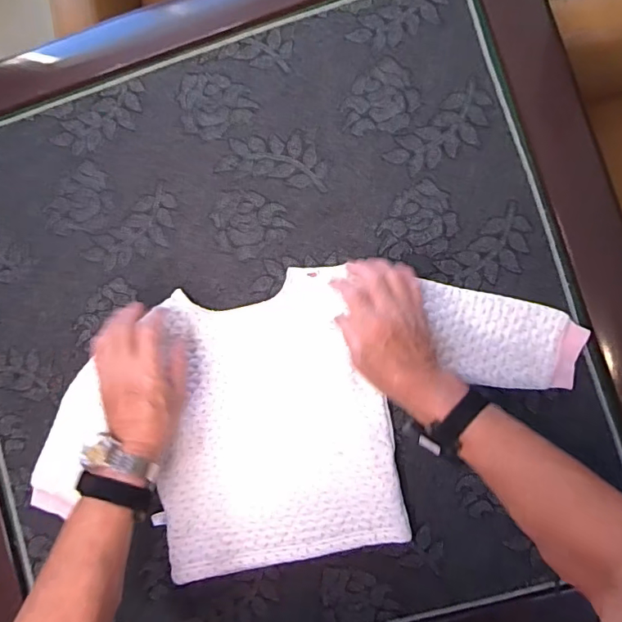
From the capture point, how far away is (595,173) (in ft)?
1.999

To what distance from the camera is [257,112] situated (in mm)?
634

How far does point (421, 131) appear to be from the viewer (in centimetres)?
61.1

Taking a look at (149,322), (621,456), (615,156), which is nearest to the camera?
(149,322)

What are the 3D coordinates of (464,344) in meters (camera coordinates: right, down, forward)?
(0.189, 0.041, 0.583)

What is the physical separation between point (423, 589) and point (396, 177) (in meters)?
0.519

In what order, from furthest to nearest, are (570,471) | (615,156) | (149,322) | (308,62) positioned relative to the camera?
(615,156), (308,62), (149,322), (570,471)

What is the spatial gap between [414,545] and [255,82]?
634 millimetres

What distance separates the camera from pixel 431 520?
58.7cm

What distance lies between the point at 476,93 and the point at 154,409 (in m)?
0.543

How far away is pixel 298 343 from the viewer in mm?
609

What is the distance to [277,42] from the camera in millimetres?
633

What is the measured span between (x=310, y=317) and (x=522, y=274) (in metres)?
0.270

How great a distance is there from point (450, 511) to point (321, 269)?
1.112 ft

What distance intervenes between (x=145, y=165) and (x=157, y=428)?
363mm

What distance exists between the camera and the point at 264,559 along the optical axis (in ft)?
1.948

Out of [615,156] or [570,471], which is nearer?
[570,471]

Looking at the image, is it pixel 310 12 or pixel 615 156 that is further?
pixel 615 156

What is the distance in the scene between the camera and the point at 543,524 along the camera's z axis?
0.398m

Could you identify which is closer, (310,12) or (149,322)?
(149,322)

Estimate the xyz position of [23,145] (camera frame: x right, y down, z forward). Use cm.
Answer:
(-40.2, -23.1, 66.2)

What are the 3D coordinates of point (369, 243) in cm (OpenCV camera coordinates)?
(7.5, -8.7, 61.0)

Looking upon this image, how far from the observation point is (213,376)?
2.016 ft
